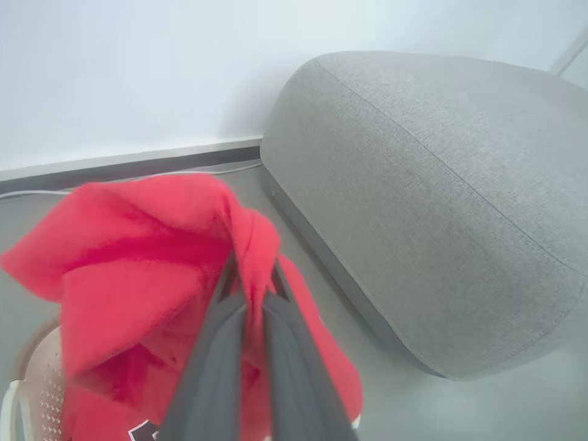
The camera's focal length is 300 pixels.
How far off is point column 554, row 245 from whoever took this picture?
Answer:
I'd say 34.0 centimeters.
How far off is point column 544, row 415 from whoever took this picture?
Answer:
I'd say 59.0 centimeters.
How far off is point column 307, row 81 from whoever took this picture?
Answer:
I'd say 53.9 centimeters.
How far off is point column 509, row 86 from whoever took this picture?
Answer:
I'd say 58.5 centimeters.
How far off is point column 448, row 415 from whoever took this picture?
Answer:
I'd say 53.2 centimeters.
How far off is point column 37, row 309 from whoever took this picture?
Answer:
I'd say 41.8 centimeters.
